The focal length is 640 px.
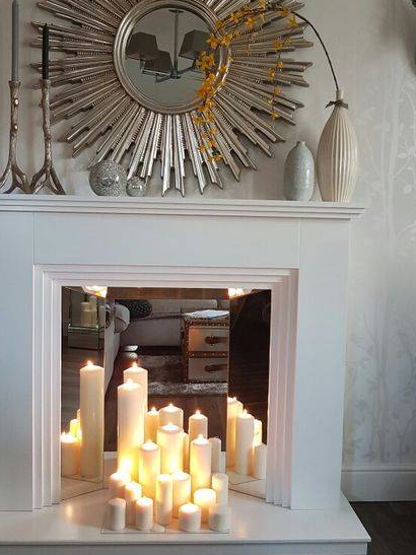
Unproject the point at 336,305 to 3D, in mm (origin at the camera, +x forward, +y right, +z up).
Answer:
(2362, 473, -105)

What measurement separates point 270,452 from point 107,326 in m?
0.79

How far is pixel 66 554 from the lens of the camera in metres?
2.18

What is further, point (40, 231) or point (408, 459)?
point (408, 459)

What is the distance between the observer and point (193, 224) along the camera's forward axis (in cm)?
230

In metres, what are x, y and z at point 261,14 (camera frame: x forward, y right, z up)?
(2.45, 0.20, 1.00)

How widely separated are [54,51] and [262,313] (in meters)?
1.29

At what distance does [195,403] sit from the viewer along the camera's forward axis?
2.52 m

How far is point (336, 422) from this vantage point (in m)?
2.39

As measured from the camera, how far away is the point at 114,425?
2.50m

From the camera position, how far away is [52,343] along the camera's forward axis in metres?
2.35

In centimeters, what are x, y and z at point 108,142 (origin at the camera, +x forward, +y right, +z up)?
(251, -39, 53)

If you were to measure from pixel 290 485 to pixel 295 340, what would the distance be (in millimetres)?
548

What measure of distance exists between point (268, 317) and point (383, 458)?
86cm

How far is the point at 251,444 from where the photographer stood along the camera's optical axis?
2.55 metres

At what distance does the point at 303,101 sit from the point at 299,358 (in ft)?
3.37

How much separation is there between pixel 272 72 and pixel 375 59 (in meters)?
0.45

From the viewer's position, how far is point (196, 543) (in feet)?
7.22

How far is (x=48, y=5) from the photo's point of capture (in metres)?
2.44
